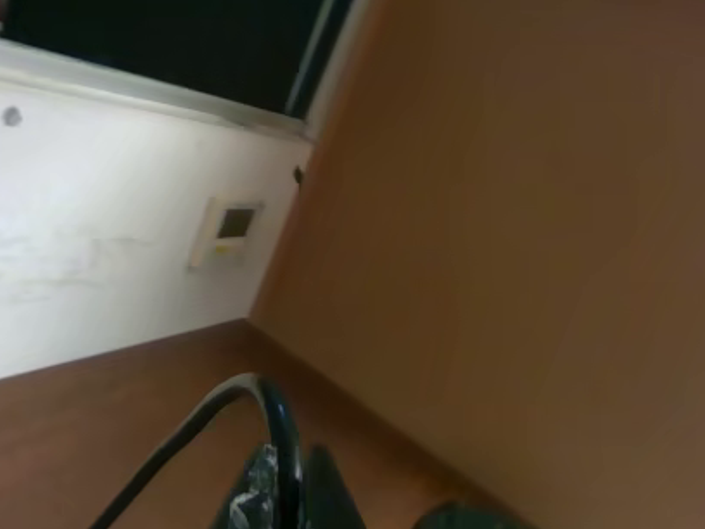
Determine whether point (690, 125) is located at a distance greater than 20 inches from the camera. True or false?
true
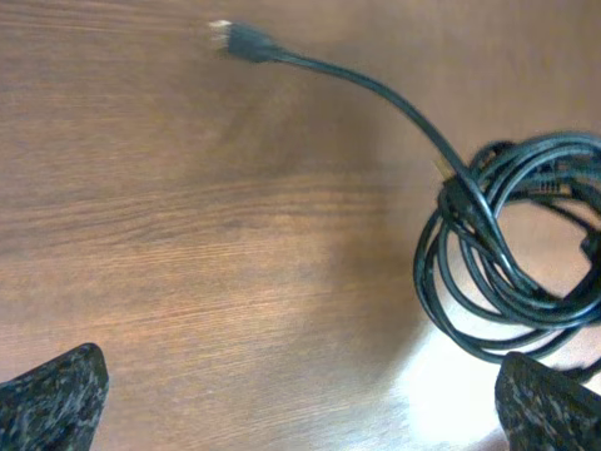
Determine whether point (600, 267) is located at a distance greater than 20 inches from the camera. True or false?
false
